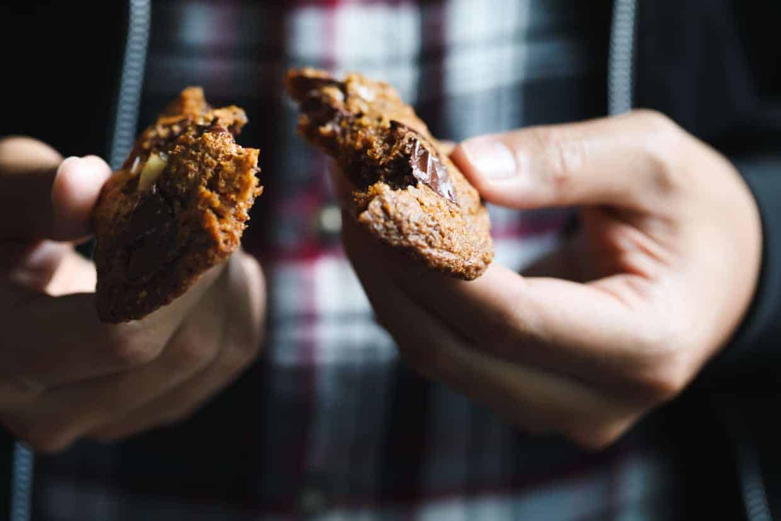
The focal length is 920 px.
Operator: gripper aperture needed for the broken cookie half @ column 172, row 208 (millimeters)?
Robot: 41 millimetres
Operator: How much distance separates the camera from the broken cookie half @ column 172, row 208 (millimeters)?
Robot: 270 millimetres
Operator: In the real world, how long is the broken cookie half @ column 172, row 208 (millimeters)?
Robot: 72 millimetres
